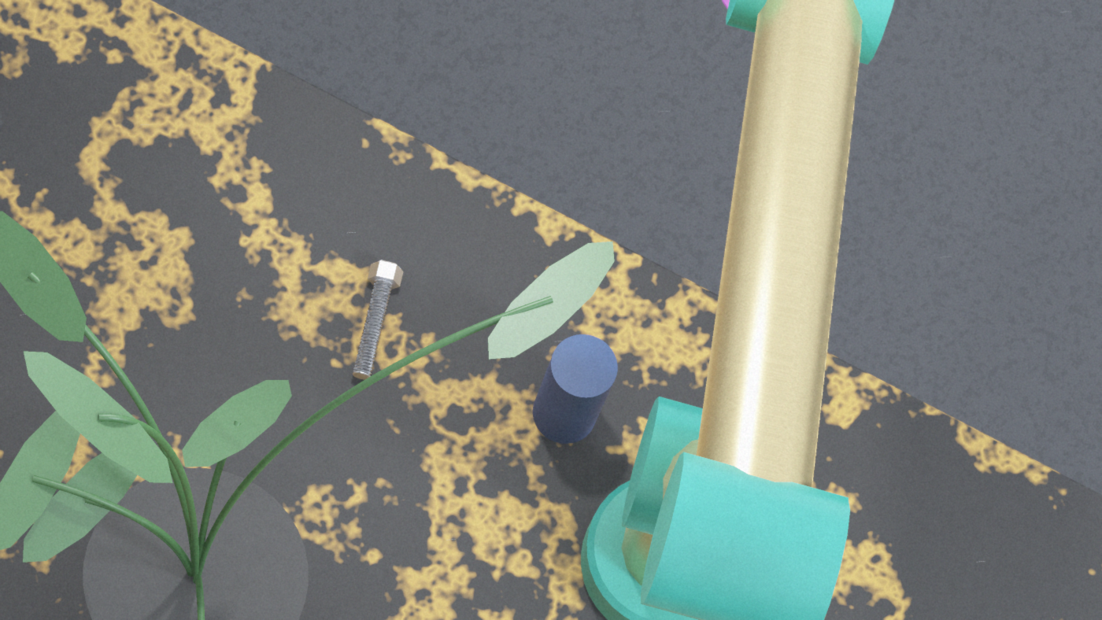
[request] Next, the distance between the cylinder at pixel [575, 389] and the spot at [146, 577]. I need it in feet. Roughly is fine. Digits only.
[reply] 1
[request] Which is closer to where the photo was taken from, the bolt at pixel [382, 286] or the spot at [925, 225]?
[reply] bolt at pixel [382, 286]
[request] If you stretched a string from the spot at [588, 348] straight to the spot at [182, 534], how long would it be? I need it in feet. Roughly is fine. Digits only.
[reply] 1
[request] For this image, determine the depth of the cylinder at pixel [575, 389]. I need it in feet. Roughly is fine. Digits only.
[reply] 6
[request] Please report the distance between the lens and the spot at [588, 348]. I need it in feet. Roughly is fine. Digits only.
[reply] 6
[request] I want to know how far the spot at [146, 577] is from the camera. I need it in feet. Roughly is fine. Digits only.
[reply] 6
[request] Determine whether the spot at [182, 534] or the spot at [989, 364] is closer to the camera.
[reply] spot at [182, 534]
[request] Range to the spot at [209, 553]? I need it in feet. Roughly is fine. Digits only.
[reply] 6
